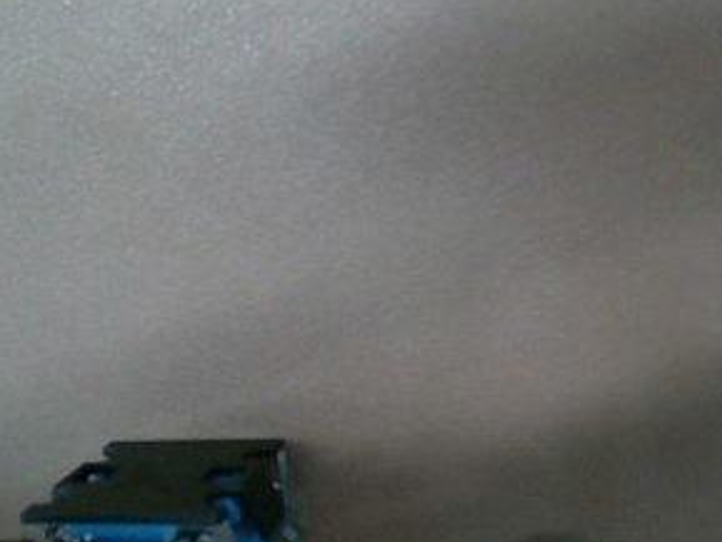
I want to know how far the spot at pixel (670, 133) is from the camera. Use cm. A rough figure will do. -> 14 cm, roughly.
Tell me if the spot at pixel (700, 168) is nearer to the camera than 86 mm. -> no
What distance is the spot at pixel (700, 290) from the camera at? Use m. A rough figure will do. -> 0.14 m or so.
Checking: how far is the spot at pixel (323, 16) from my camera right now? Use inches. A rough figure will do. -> Its depth is about 6 in.
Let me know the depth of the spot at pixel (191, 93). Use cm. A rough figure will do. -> Roughly 15 cm.
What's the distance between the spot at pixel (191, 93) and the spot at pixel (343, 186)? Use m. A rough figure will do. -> approx 0.03 m
